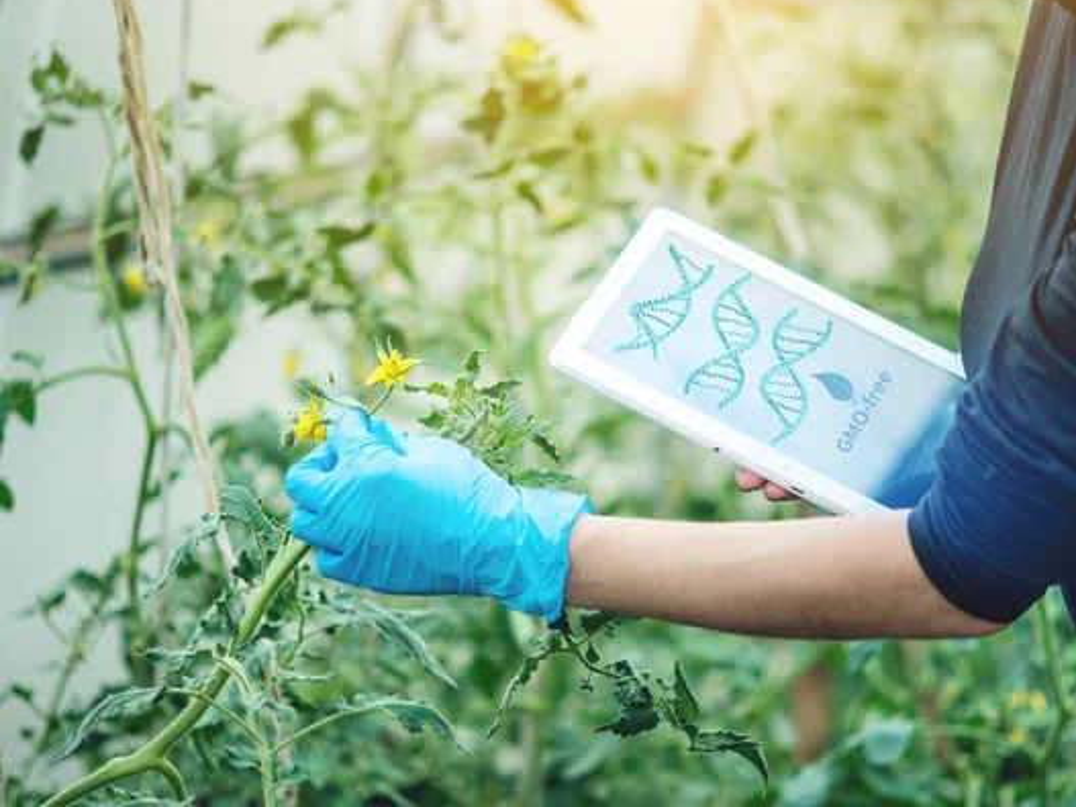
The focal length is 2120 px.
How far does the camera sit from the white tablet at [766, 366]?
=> 126.0 centimetres, roughly.
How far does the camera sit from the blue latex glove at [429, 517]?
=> 112.3 centimetres, roughly.
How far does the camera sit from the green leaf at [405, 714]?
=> 113.8 centimetres, roughly.
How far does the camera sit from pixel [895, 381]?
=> 130.3 centimetres, roughly.
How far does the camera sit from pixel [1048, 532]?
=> 106.2 centimetres, roughly.
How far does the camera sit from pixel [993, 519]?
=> 106.2 centimetres, roughly.
